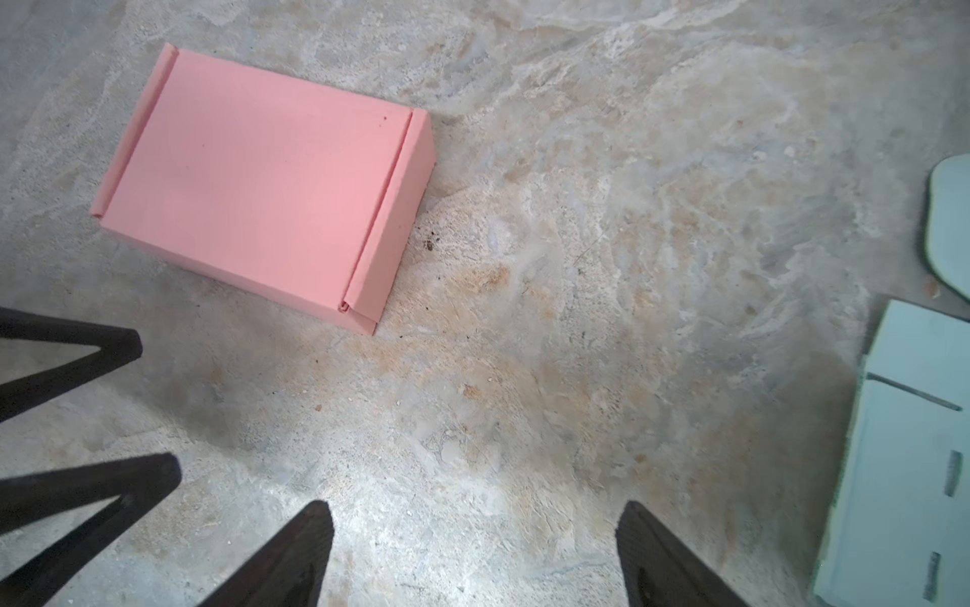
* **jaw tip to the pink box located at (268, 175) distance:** 179 millimeters
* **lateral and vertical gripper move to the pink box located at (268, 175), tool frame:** 100 millimeters to the left and 74 millimeters up
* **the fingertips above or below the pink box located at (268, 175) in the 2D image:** below
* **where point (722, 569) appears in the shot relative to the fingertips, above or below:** below
